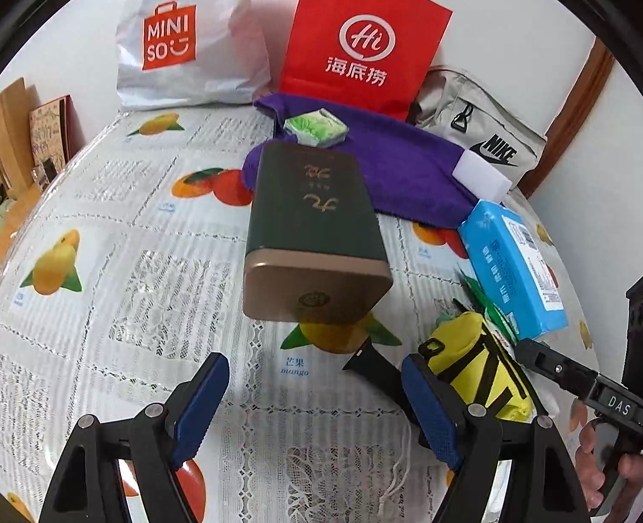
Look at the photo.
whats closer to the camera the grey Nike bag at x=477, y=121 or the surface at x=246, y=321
The surface at x=246, y=321 is in front.
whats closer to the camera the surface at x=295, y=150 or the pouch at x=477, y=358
The pouch at x=477, y=358 is in front.
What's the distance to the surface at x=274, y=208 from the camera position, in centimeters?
Close to 14.2 cm.
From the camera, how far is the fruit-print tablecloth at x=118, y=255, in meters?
Maybe 0.160 m.
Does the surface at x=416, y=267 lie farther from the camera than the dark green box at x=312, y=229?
yes
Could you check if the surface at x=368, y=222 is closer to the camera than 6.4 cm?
no
